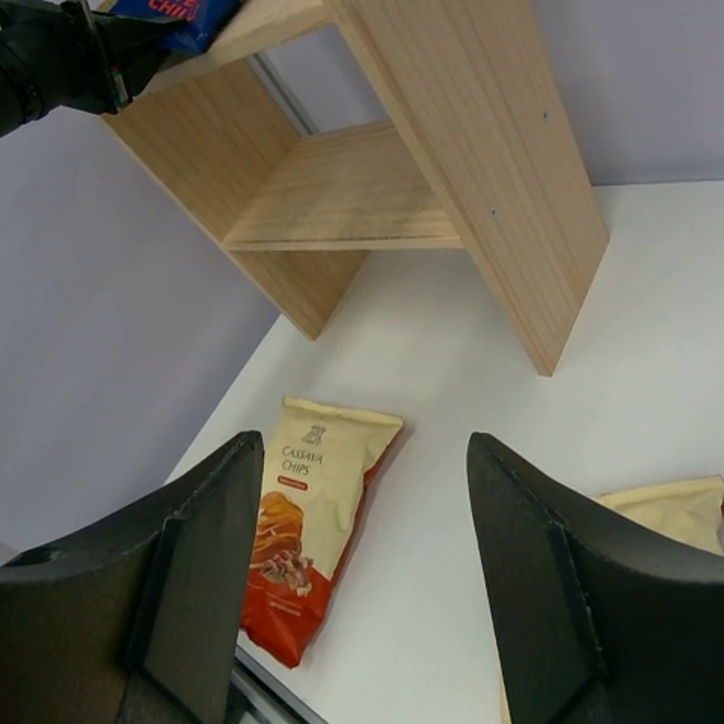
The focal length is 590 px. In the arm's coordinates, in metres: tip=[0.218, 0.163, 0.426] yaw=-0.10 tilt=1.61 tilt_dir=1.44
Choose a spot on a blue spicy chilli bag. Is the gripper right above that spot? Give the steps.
Blue spicy chilli bag: at (204, 30)
Going straight down, the gripper lands: below the image
Error right in the image ≈ -0.122 m
Error up in the image ≈ 0.414 m
Image right, in the arm's axes = (cos(yaw), sin(yaw)) = (cos(-0.10), sin(-0.10)) = (0.995, -0.100)
Image up, in the arm's axes = (-sin(yaw), cos(yaw)) = (0.100, 0.995)
Move = error right × image right + error up × image up = -0.122 × (0.995, -0.100) + 0.414 × (0.100, 0.995) = (-0.080, 0.424) m
Goal = tip + move = (0.218, 0.163) + (-0.080, 0.424) = (0.138, 0.587) m
Distance to move = √((-0.080)² + 0.424²) = 0.431 m
Lined up (within 0.02 m)? 0.431 ≥ 0.02, so no
